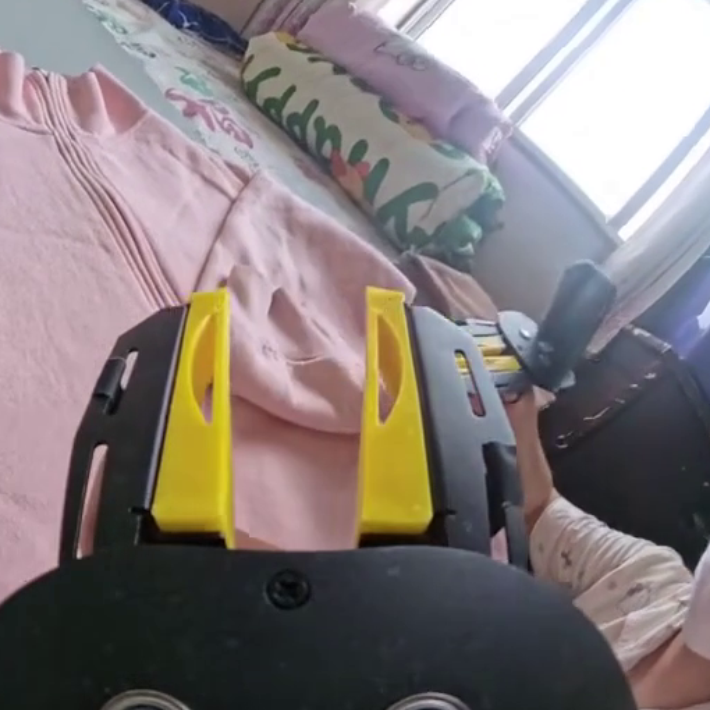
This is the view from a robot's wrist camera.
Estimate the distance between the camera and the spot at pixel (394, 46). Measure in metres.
Close to 0.90 m.
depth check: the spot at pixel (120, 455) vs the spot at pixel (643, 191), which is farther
The spot at pixel (643, 191) is the farther one.
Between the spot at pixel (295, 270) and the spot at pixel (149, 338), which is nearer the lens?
Looks like the spot at pixel (149, 338).
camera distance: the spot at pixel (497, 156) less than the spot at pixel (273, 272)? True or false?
false
